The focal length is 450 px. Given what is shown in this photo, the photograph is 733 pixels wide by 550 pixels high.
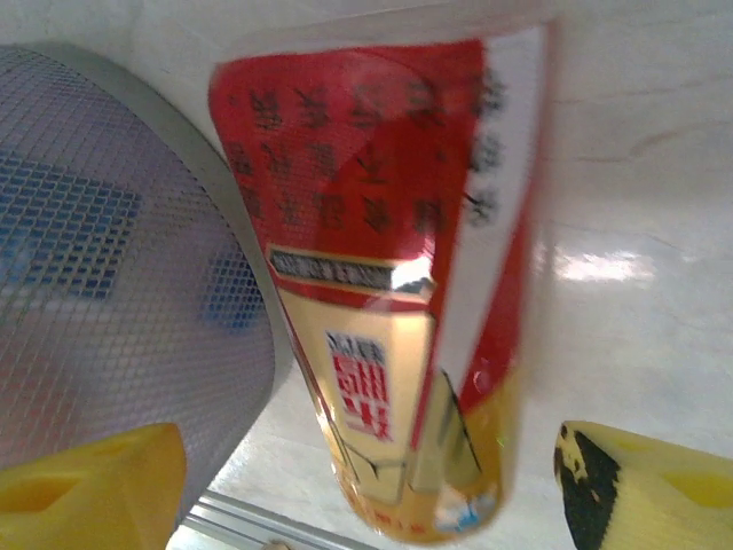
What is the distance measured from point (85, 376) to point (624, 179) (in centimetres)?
16.3

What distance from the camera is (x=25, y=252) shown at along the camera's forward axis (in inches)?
5.04

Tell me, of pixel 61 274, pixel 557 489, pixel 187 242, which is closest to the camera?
pixel 61 274

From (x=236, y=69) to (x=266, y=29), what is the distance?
0.07m

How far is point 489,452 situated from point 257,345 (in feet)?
0.36

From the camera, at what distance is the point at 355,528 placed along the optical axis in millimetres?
287

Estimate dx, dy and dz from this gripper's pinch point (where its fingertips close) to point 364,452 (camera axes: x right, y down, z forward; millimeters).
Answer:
(-1, 11, 26)

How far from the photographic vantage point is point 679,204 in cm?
11.4

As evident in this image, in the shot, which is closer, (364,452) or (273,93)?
(273,93)

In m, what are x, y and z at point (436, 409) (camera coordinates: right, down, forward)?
(0.017, 0.030, 0.101)

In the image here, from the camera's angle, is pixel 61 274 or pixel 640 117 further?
pixel 61 274

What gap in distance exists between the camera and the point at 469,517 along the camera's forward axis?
12.9 centimetres

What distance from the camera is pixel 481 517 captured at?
13.2 centimetres

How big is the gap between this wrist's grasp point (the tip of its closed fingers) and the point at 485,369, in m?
0.03

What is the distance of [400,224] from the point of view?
0.256 feet

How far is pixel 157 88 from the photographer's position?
6.78 inches

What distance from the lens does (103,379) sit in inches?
5.43

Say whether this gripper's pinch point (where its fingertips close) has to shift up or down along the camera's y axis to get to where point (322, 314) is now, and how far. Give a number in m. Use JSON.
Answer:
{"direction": "up", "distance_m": 0.027}

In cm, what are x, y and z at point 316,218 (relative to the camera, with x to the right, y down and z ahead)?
(-0.8, -1.1, 8.4)

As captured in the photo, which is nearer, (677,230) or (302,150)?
(302,150)

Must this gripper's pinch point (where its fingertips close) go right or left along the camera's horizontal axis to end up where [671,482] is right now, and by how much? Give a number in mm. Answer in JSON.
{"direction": "right", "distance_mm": 44}

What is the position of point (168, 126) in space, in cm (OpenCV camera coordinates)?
(-7.3, -5.7, 16.9)

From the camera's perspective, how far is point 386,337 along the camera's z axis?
9.3 cm

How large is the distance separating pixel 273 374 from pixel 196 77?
130mm

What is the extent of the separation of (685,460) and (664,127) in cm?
7.7

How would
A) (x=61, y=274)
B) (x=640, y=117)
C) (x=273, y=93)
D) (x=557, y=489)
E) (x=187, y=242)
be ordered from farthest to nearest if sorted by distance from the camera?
1. (x=557, y=489)
2. (x=187, y=242)
3. (x=61, y=274)
4. (x=640, y=117)
5. (x=273, y=93)

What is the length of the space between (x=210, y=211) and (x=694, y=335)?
16.6 cm
